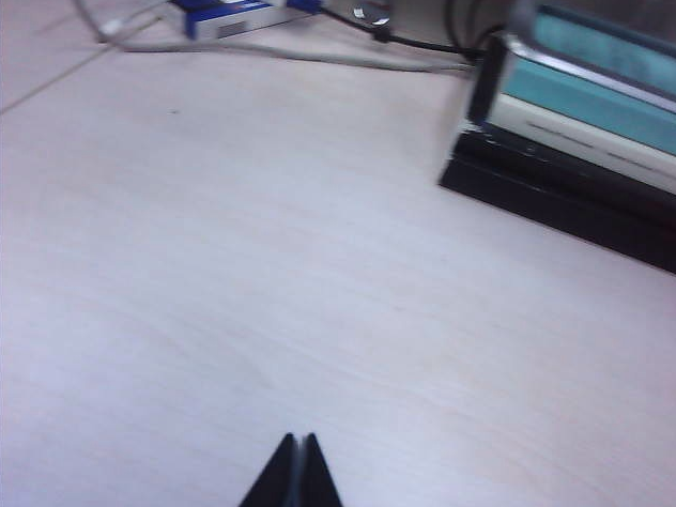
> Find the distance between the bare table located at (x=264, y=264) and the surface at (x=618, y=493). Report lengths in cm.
~24.0cm
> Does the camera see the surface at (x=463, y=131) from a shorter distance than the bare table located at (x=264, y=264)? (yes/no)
No
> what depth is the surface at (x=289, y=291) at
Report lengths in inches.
That's 12.0in.
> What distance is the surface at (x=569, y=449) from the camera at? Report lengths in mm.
Around 273mm.
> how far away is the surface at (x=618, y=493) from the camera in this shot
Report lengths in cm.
Around 26.1cm.
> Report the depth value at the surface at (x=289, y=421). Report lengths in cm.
About 25.1cm.
